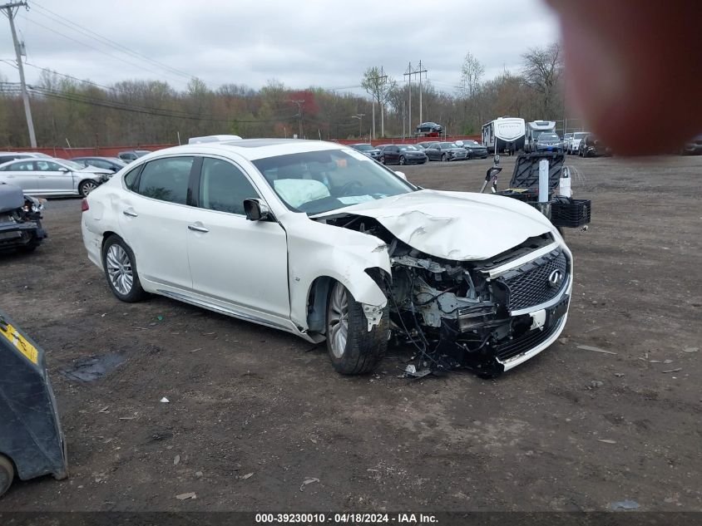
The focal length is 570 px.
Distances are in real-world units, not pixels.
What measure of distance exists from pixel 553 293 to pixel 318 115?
228 centimetres

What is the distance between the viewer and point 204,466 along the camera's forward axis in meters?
3.17

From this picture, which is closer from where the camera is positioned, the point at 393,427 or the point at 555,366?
the point at 393,427

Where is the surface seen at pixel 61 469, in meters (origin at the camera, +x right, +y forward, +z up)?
(-1.57, 3.08, -1.12)

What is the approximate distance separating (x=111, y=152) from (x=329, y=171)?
47463mm

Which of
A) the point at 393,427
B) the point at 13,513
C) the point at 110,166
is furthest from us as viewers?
the point at 110,166

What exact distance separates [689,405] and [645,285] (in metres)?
2.83

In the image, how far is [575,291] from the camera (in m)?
6.00

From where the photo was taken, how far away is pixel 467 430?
3420mm

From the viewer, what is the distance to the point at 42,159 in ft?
63.2

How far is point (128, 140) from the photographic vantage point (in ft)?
202

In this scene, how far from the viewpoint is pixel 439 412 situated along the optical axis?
11.9 feet

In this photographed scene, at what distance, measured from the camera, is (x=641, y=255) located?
292 inches

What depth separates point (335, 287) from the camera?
422cm

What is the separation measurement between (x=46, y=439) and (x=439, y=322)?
8.33 ft

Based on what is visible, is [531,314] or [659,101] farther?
[531,314]

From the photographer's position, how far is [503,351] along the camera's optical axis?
154 inches

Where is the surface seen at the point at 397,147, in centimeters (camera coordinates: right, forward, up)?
(295, 3606, 737)

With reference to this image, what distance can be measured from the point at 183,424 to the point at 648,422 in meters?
2.87

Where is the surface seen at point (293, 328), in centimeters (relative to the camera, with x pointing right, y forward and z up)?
(-46, 450, -52)

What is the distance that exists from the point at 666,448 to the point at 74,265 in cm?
799

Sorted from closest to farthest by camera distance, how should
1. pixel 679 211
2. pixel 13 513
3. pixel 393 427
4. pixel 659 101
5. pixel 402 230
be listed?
pixel 659 101, pixel 13 513, pixel 393 427, pixel 402 230, pixel 679 211
